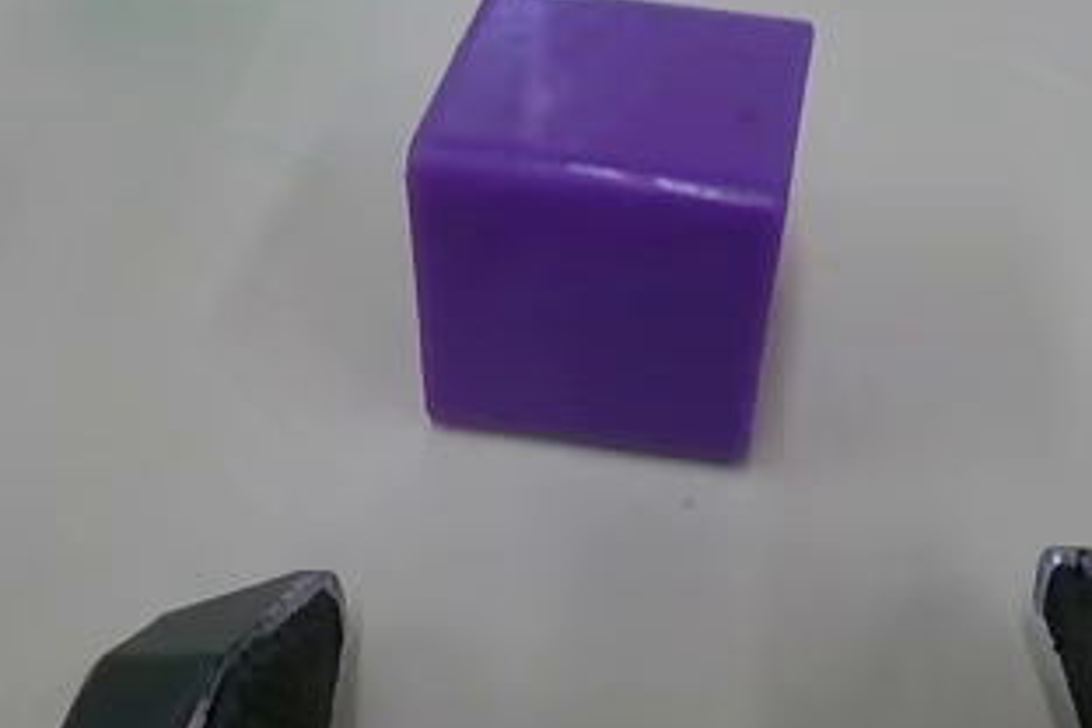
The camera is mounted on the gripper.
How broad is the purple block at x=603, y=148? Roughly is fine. approx. 1 in
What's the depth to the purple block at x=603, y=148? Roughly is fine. approx. 4 in
